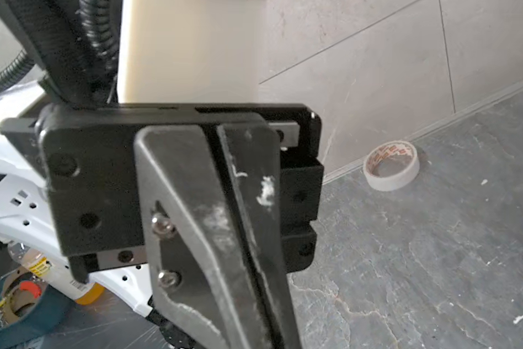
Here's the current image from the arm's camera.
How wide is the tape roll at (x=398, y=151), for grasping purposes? About 9.1 centimeters
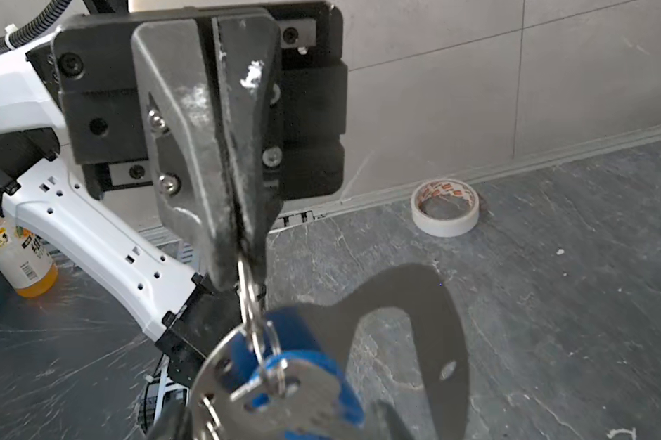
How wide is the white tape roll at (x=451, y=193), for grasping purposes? About 9.2 centimeters
